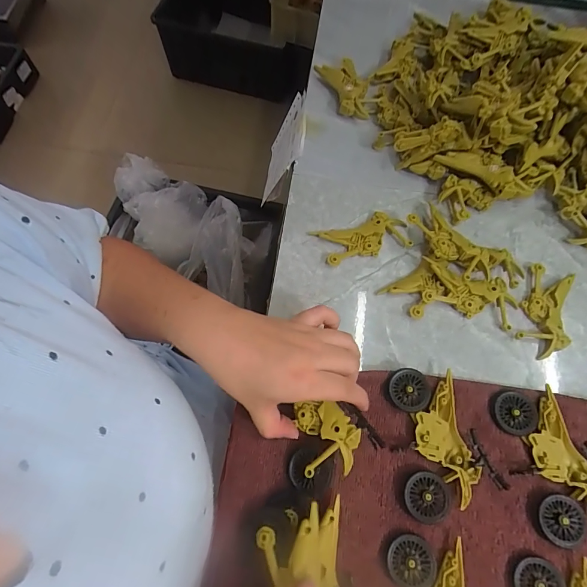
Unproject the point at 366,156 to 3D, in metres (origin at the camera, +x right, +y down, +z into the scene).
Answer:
(0.088, -0.166, 0.448)

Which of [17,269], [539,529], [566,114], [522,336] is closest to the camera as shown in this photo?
[17,269]

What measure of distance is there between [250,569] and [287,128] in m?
0.516

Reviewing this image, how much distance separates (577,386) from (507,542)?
163 mm

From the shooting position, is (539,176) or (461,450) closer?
(461,450)

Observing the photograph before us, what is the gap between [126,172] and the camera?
3.125 feet

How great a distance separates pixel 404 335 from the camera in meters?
0.367

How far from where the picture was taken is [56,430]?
0.632 feet

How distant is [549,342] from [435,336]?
109 mm

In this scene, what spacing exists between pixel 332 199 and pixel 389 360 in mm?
191

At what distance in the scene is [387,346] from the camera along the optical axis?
0.360 metres

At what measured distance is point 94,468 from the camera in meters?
0.201

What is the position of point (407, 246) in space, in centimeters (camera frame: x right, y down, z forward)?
(12.2, -5.1, 39.9)

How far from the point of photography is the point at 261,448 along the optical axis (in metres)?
0.314

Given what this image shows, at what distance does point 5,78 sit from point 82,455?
2.178 meters

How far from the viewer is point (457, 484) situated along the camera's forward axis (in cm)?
30.6

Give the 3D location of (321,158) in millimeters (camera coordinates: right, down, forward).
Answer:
(33, -160, 438)

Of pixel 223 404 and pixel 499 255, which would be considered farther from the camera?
pixel 223 404

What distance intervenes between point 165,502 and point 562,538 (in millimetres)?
304

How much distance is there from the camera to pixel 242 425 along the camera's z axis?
322 mm

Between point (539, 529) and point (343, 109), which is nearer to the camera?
point (539, 529)

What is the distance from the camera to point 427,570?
0.920 ft

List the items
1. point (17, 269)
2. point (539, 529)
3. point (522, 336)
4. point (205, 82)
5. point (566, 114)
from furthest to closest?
point (205, 82)
point (566, 114)
point (522, 336)
point (539, 529)
point (17, 269)
